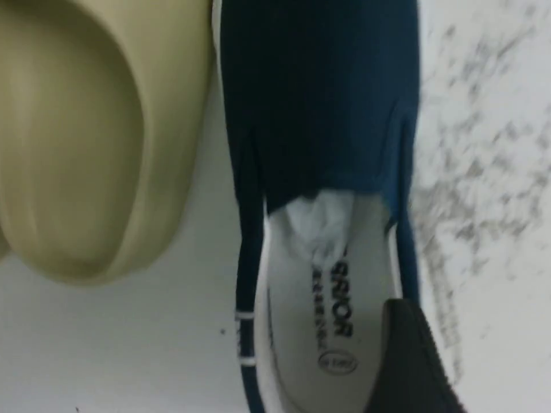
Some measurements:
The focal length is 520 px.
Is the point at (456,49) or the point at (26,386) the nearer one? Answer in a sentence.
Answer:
Between the point at (456,49) and the point at (26,386), the one more in the foreground is the point at (456,49).
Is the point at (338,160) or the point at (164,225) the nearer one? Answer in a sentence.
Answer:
Between the point at (338,160) and the point at (164,225), the one more in the foreground is the point at (338,160).
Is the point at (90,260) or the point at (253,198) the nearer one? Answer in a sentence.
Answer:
Between the point at (90,260) and the point at (253,198), the one more in the foreground is the point at (253,198).
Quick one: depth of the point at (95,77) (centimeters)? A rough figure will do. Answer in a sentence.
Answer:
Along the camera's viewing axis, the point at (95,77) is 26 centimetres out.
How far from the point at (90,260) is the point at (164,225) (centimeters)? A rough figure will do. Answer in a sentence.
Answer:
The straight-line distance between the point at (164,225) and the point at (90,260) is 4 centimetres.
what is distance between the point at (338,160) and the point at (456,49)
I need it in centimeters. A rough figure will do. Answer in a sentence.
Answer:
The point at (338,160) and the point at (456,49) sit about 10 centimetres from each other.
